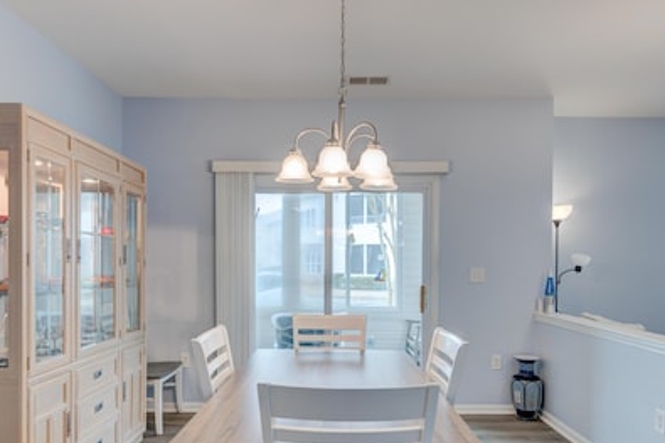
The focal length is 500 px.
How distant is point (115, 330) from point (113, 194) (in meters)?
0.87

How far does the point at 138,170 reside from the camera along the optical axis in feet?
12.0

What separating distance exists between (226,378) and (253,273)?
6.34 feet

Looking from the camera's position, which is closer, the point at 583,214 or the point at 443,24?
the point at 443,24

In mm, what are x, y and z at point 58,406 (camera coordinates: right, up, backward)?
(-1352, -917, -2408)

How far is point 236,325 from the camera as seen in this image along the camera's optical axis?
4067mm

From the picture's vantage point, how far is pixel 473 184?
4226 mm

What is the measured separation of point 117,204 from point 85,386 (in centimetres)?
117

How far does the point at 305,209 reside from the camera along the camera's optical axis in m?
4.28

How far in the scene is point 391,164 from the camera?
4.20 m

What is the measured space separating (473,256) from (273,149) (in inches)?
74.8

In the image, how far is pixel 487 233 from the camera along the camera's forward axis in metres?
4.20

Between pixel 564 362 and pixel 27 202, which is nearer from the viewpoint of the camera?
pixel 27 202

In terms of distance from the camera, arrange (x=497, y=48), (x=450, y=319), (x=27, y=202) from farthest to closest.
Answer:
(x=450, y=319) → (x=497, y=48) → (x=27, y=202)

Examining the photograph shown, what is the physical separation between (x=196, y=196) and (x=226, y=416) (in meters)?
2.84

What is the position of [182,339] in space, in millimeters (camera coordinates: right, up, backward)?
(-1256, -999, -4146)

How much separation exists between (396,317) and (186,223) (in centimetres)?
194

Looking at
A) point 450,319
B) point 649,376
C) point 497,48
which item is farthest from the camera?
point 450,319

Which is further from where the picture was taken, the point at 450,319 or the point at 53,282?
the point at 450,319

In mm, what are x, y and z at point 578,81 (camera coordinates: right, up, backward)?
(1829, 1021, -3831)

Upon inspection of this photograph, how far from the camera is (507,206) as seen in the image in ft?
13.8

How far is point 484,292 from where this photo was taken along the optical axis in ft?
13.6

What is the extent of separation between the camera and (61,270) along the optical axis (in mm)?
2583
